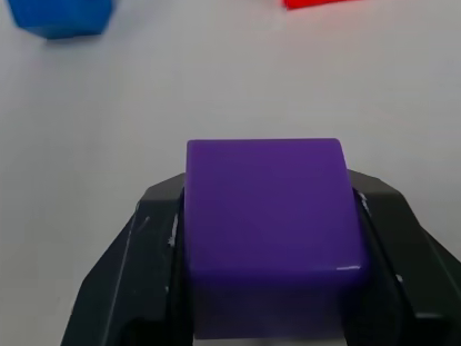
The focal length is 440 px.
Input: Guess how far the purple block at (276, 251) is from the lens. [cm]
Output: 6.7
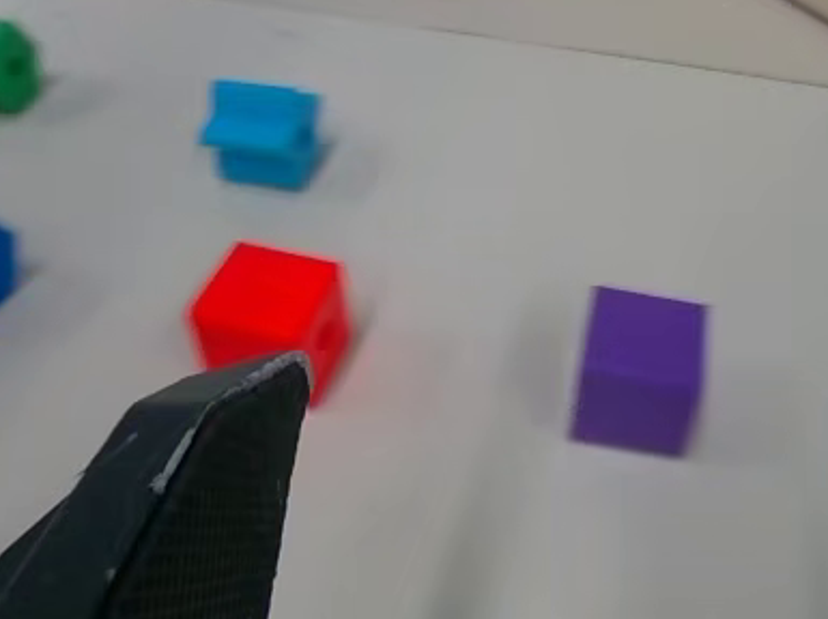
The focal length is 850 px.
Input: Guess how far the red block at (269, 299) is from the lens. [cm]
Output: 19.8
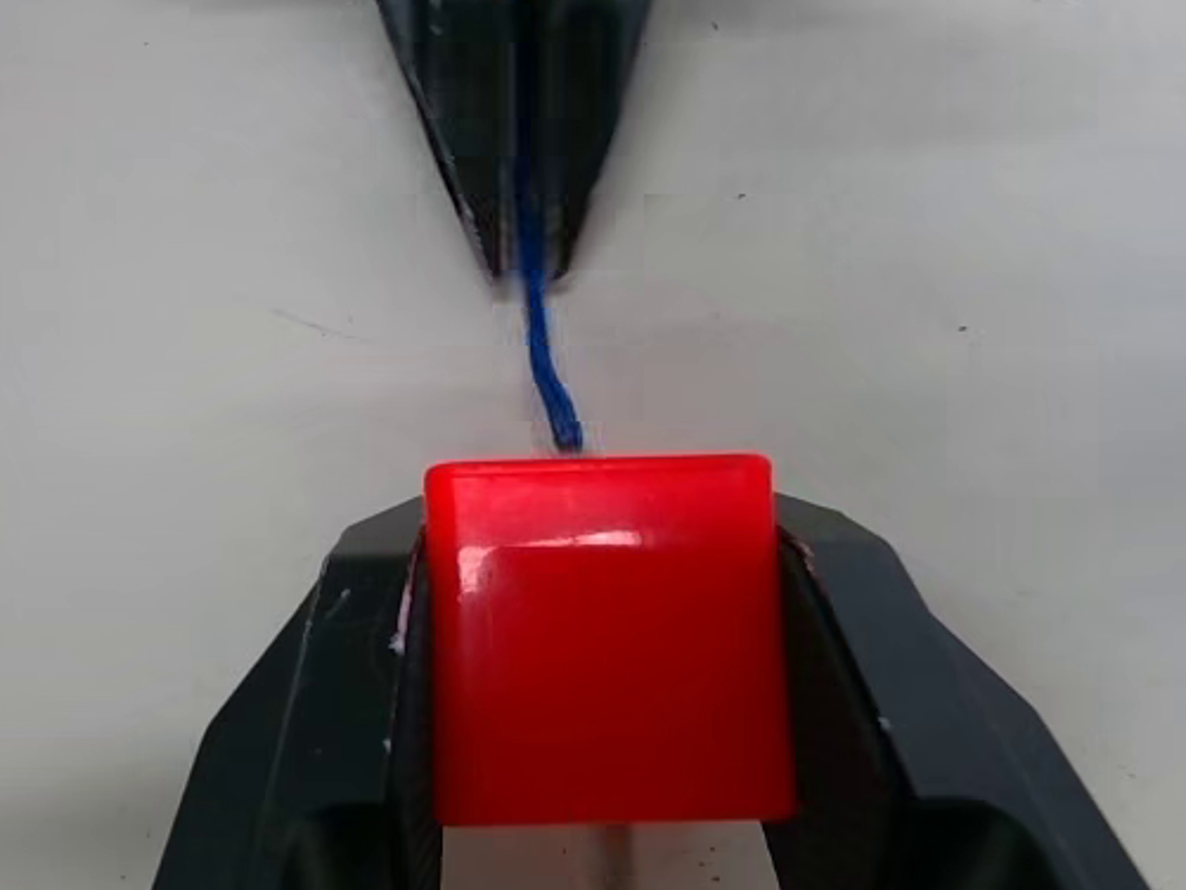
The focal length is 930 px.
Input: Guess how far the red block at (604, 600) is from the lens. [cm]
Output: 7.7
